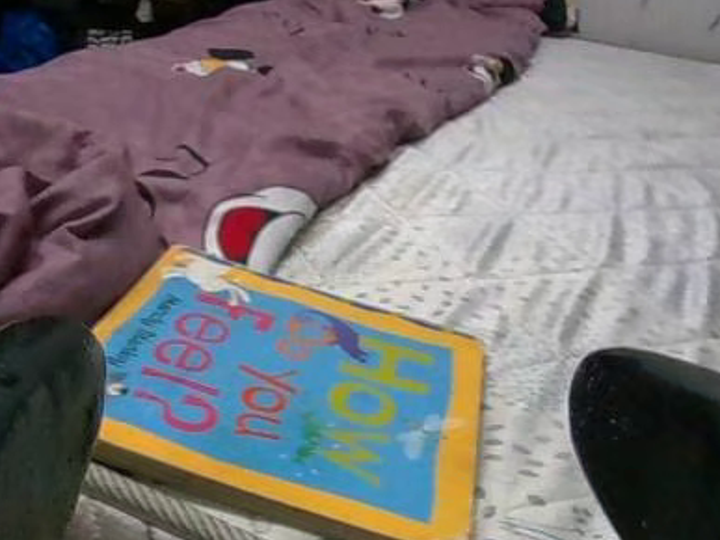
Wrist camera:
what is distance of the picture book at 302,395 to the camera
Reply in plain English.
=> About 0.345 meters.
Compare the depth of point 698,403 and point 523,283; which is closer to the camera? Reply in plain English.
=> It looks like point 698,403 is nearer.
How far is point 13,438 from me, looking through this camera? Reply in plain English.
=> 0.067 meters.
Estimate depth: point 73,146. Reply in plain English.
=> Roughly 0.422 meters from the viewpoint.
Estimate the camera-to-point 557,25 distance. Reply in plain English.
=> That's 1.352 meters.
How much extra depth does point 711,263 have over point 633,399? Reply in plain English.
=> Point 711,263 is farther by 0.481 meters.
